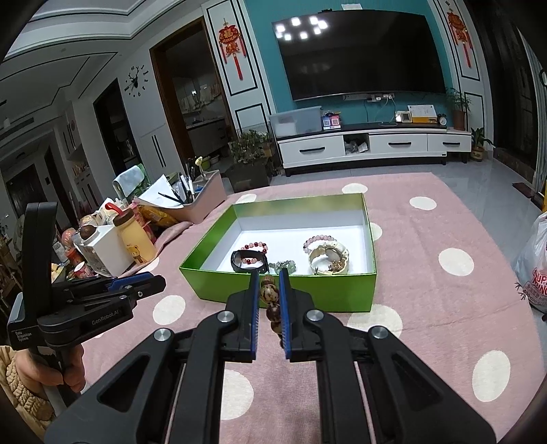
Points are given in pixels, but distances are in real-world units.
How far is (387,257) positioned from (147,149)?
10.733 ft

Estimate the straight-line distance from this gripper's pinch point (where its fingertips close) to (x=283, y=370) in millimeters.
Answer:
153

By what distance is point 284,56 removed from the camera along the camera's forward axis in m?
1.596

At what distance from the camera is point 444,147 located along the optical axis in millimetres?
1399

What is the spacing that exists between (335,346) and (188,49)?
12.902ft

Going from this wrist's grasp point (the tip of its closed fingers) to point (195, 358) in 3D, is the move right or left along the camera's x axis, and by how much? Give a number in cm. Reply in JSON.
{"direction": "left", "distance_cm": 2.6}

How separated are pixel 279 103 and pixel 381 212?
6.383 ft

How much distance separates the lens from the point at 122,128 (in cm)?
314.3

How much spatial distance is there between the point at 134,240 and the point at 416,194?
0.711 m

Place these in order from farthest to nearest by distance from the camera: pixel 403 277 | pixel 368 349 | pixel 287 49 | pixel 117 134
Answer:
pixel 117 134
pixel 287 49
pixel 403 277
pixel 368 349

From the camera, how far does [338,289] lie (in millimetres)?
223

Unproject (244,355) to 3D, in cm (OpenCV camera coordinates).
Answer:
(-1.0, 5.0, 6.6)

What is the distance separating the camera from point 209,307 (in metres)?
0.310

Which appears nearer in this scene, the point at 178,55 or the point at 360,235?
the point at 360,235

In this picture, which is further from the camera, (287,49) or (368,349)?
(287,49)

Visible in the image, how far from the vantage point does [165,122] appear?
231.0 cm

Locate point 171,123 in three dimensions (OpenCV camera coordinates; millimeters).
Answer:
(-1300, -1286, 2332)

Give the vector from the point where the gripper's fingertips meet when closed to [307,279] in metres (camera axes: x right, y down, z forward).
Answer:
(0.039, 0.028, 0.097)

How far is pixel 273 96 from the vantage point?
190.2cm

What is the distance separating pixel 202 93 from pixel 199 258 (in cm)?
431.7

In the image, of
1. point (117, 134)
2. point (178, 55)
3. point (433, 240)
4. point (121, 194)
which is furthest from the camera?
point (117, 134)

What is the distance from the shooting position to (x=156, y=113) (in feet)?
7.403

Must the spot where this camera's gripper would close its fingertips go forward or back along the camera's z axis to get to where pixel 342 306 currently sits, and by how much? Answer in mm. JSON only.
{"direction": "forward", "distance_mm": 109}

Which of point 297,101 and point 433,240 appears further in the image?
point 297,101

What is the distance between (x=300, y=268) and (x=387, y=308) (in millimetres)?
157

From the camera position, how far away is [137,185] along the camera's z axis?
65.9 centimetres

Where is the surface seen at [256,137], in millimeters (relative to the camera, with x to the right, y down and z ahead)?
(-146, -844, 1991)
